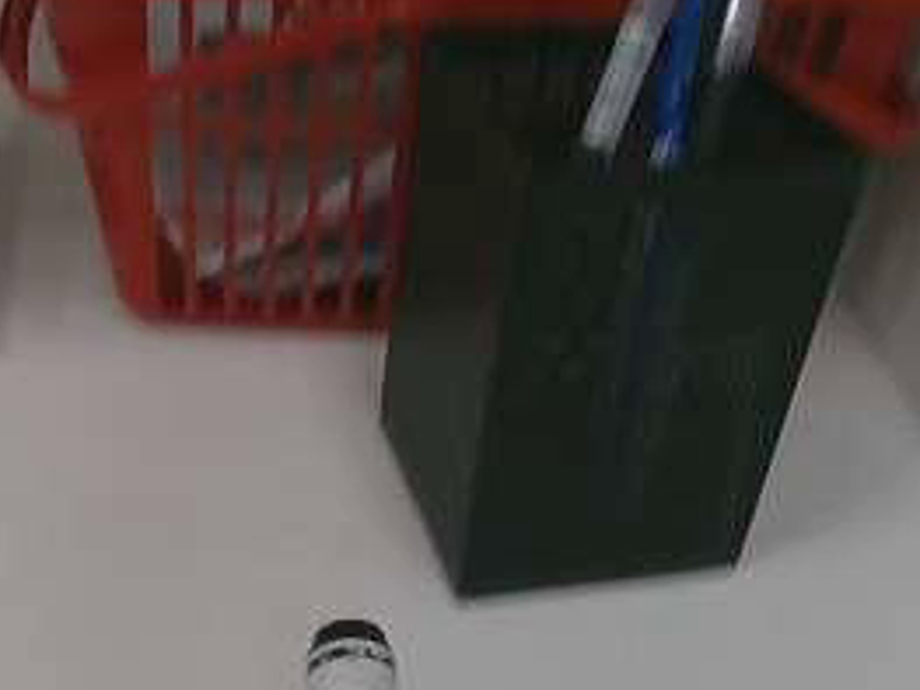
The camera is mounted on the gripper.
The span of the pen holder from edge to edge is 9 cm.
